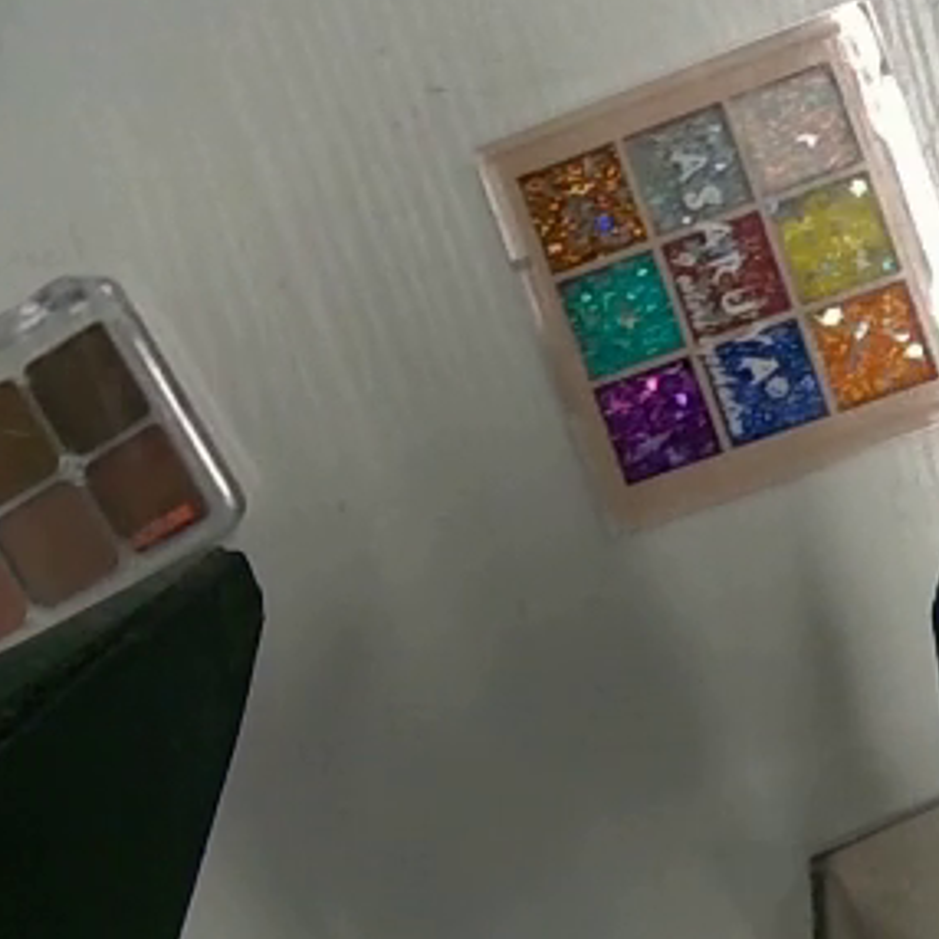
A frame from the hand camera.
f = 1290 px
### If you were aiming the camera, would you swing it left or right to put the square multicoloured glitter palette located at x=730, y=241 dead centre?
right

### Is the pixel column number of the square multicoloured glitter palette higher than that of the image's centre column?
yes

